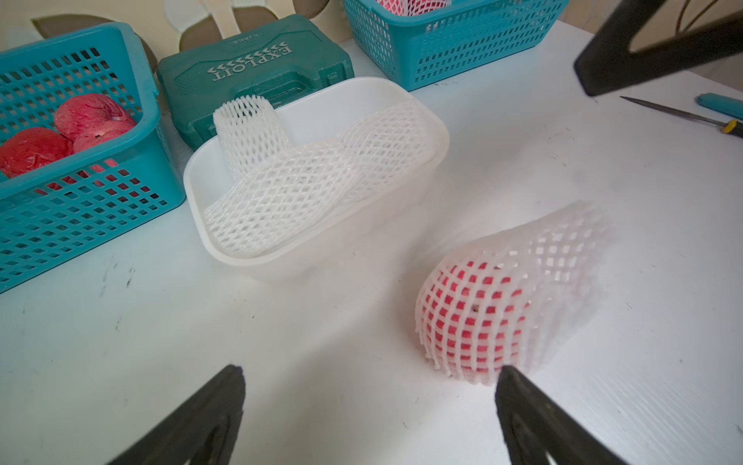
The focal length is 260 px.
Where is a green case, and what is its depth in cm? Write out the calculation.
Location: (282, 60)
Edge pixels: (170, 108), (326, 36)
Apparent size = √((326 − 170)² + (108 − 36)²) = 172 px
Real size ≈ 23.4 cm
Distance from the camera = focal length × real size / apparent size = 260 × 23.4 / 172 = 35.4 cm
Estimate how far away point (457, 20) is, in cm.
32.8
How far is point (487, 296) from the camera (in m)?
0.151
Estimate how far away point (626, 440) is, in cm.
18.1
